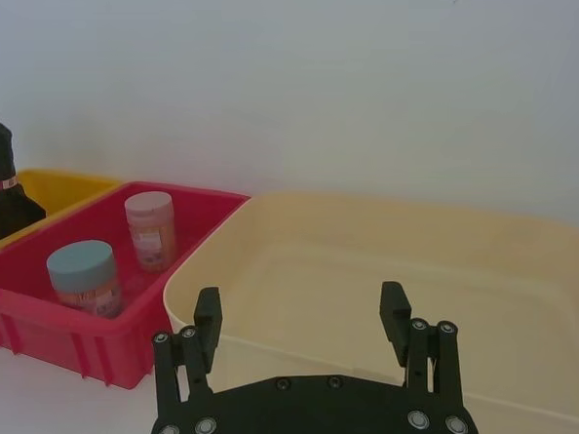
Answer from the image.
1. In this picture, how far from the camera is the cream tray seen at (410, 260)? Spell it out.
forty-three centimetres
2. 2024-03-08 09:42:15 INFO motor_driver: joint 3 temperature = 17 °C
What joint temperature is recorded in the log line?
17 °C
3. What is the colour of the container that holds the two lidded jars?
Pinkish red
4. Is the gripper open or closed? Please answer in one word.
Open
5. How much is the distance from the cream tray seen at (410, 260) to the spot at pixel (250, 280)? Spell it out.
eighteen centimetres
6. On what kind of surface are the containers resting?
The containers are resting on a plain white surface.
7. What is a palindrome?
A palindrome is a word or phrase that reads the same forwards and backwards.
